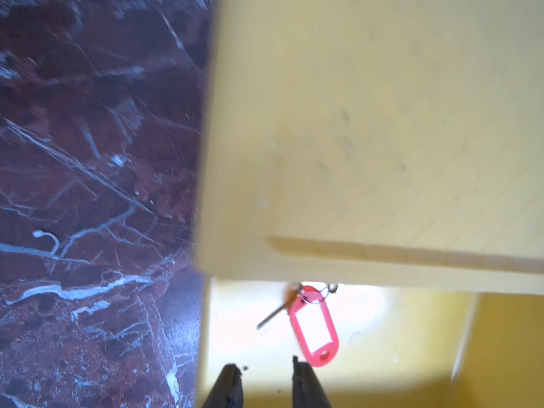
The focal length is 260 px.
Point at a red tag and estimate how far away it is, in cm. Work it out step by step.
Location: (313, 326)
Endpoints: (294, 332), (331, 319)
Size in pixels = √((331 − 294)² + (332 − 319)²) = 39 px
True size ≈ 2.2 cm
Distance from the camera = focal length × true size / size in pixels = 260 × 2.2 / 39 = 14.7 cm
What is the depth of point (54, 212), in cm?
24.4
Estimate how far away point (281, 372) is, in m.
0.155
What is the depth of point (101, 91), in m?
0.241
